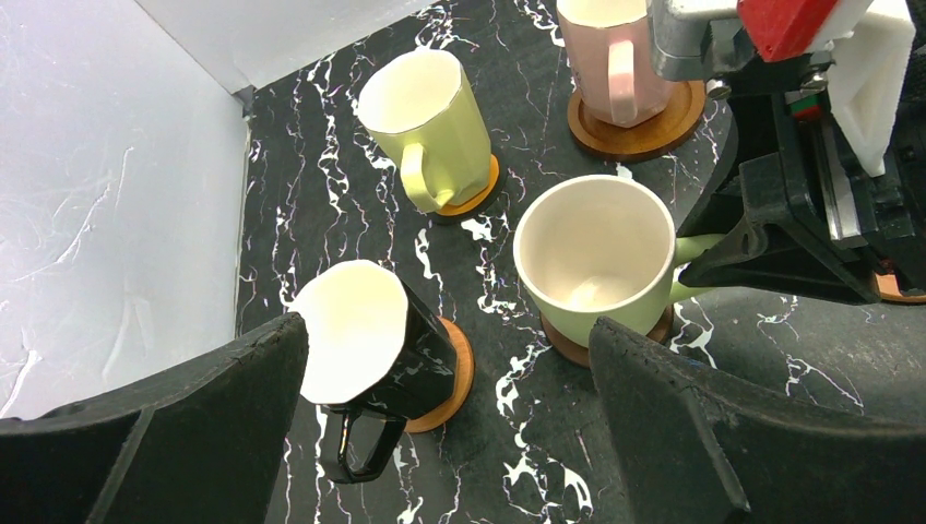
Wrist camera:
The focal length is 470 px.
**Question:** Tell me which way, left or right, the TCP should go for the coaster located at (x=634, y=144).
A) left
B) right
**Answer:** B

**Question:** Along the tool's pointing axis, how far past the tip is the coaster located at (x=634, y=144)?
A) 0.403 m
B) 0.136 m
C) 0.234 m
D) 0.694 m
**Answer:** C

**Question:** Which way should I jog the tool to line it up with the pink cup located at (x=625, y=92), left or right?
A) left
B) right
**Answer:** B

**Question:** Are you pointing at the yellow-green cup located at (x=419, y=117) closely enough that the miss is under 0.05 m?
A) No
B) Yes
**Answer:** A

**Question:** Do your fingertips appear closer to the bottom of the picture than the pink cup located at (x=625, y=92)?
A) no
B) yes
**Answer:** B

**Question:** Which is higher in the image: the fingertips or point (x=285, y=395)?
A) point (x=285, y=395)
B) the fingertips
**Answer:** B

